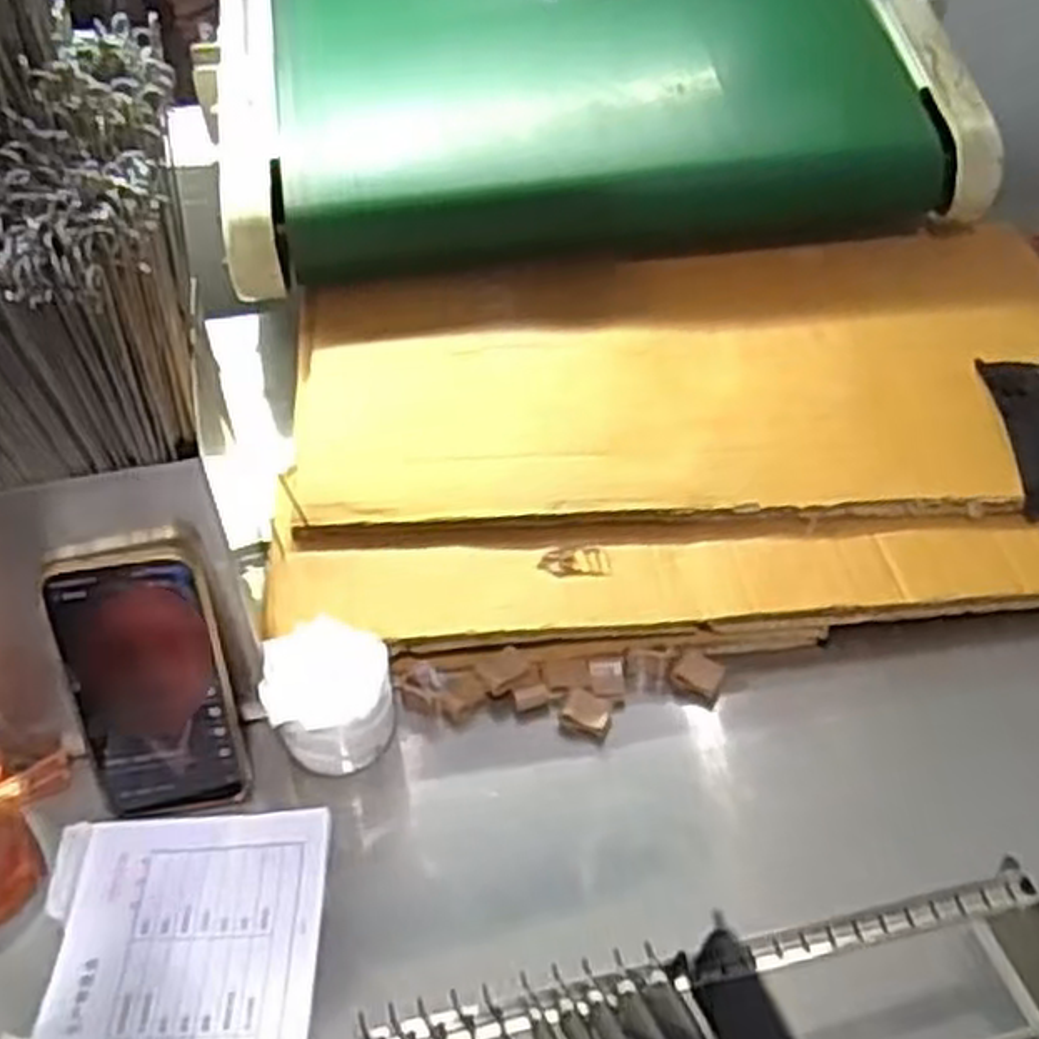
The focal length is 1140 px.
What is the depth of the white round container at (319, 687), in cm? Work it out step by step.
Edge pixels: (327, 617), (327, 776)
Physical span across the line of sight ≈ 8.9 cm
Span in pixels = 776 − 617 = 159 px
Depth = focal length × physical span / span in pixels = 1140 × 8.9 / 159 = 63.8 cm
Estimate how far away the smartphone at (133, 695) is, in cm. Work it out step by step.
Edge pixels: (113, 552), (178, 810)
Physical span across the line of sight ≈ 13.6 cm
Span in pixels = √((178 − 113)² + (810 − 552)²) = 266 px
Depth = focal length × physical span / span in pixels = 1140 × 13.6 / 266 = 58.3 cm
